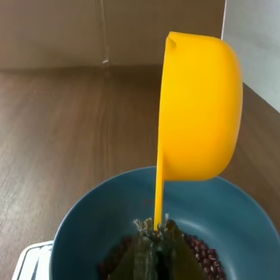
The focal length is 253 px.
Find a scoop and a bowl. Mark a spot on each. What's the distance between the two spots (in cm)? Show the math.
Scoop: pixel (200, 109), depth ~ 9.7 cm
Bowl: pixel (257, 226), depth ~ 21.0 cm
Offset in the image plane ~ 10.6 cm
Depth offset = 21.0 - 9.7 = 11.3 cm
Total distance = sqrt(offset in the image plane**2 + depth offset**2) = sqrt(10.6**2 + 11.3**2) = 15.5 cm
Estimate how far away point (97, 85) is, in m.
0.736
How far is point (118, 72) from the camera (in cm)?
83.8
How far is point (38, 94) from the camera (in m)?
0.679
